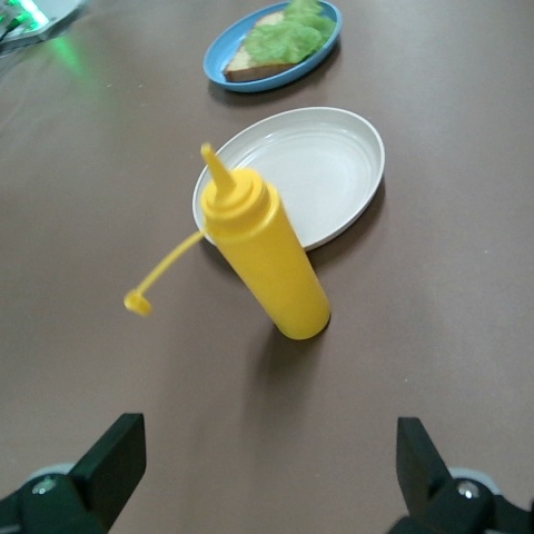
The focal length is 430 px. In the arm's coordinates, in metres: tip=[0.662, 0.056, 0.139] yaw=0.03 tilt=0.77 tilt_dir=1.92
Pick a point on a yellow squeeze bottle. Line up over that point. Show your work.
Yellow squeeze bottle: at (249, 228)
Spot straight below the gripper: (352, 481)
Offset right in the image ≈ -0.019 m
Offset up in the image ≈ 0.107 m
Image right, in the arm's axes = (cos(yaw), sin(yaw)) = (cos(0.03), sin(0.03)) = (1.000, 0.030)
Image up, in the arm's axes = (-sin(yaw), cos(yaw)) = (-0.030, 1.000)
Move = offset right * image right + offset up * image up = -0.019 * (1.000, 0.030) + 0.107 * (-0.030, 1.000) = (-0.022, 0.106) m
Target = tip + move = (0.662, 0.056) + (-0.022, 0.106) = (0.640, 0.162) m
Distance to move = sqrt((-0.022)^2 + 0.106^2) = 0.108 m
Lined up already (within 0.02 m)? 0.108 >= 0.02, so no
